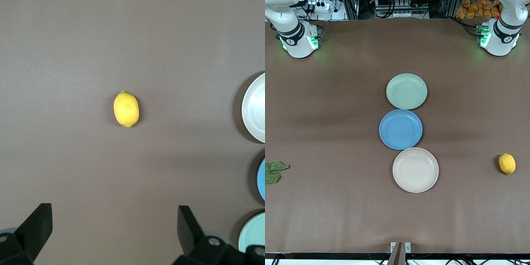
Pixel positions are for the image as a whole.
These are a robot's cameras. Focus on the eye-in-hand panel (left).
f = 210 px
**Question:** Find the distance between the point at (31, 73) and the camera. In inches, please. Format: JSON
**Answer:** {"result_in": 21.9}

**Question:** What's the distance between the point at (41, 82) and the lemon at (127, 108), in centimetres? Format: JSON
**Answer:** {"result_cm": 24.1}

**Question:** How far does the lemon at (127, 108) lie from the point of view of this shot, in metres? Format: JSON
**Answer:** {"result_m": 0.523}

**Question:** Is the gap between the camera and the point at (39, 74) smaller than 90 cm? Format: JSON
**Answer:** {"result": true}

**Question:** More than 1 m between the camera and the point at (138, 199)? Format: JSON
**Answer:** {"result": false}

